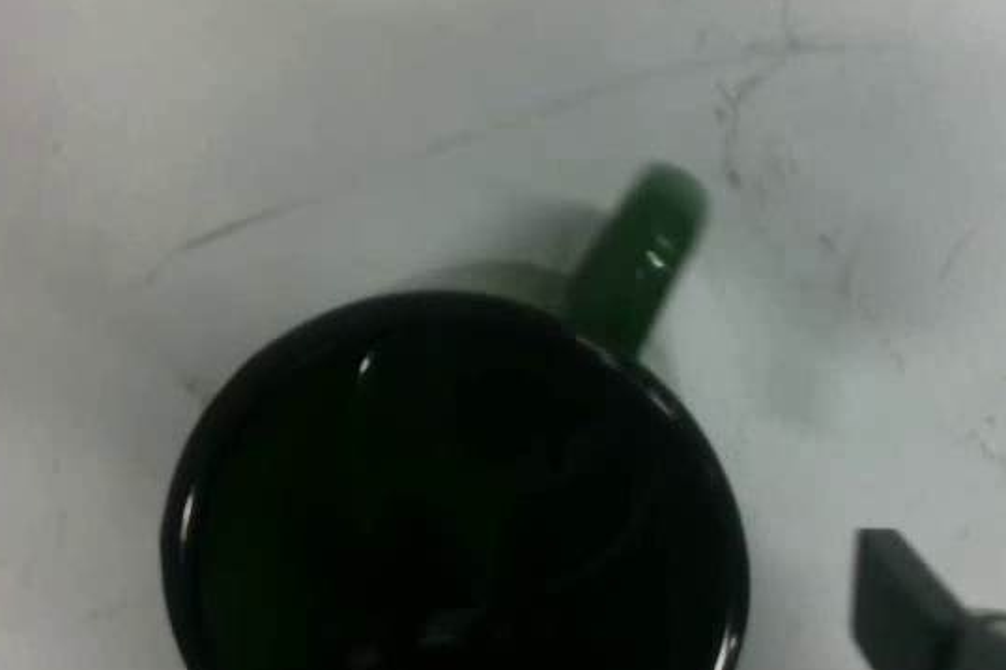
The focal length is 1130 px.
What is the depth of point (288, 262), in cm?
24.6
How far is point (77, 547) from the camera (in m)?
0.27
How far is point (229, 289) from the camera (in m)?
0.25
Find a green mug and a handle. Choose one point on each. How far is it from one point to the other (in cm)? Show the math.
Green mug: pixel (431, 470), depth ≈ 22.1 cm
Handle: pixel (631, 266), depth ≈ 22.7 cm
Difference in the image plane ≈ 5.7 cm
Depth difference = 22.7 - 22.1 = 0.6 cm
Straight-line distance = sqrt(difference in the image plane^2 + depth difference^2) = sqrt(5.7^2 + 0.6^2) = 5.7 cm
